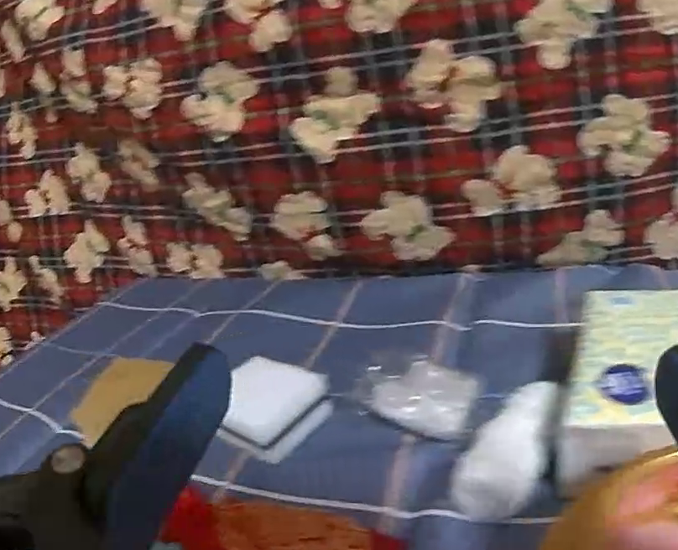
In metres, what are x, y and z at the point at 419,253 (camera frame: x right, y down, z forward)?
(0.073, -0.019, 0.458)

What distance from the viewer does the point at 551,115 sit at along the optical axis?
1.203ft

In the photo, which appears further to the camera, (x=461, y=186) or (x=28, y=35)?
(x=28, y=35)

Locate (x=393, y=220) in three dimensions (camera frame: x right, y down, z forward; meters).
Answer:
(0.047, -0.048, 0.448)

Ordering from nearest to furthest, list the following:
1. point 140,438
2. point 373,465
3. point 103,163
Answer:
point 140,438 < point 373,465 < point 103,163

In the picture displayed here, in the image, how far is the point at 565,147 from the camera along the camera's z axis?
1.234 feet

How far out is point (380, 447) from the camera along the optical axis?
0.874 feet

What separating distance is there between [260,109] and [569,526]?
15.67 inches

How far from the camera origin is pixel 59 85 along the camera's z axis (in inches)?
19.64

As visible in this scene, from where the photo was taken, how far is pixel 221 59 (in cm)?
42.3

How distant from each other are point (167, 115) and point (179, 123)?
0.055 feet

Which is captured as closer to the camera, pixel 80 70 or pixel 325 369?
pixel 325 369

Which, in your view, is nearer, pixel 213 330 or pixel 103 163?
pixel 213 330

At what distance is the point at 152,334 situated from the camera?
435 mm

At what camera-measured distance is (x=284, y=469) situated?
26.2 cm

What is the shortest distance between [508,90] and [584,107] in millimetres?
64

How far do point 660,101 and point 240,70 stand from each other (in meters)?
0.362

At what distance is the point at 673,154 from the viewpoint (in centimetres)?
35.3

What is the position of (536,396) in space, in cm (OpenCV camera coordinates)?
(9.6, 6.4, 23.9)

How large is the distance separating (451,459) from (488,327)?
143mm

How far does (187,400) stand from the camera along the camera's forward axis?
0.100 m

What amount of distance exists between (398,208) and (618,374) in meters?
0.270

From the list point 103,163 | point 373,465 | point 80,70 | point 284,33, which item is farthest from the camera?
point 103,163
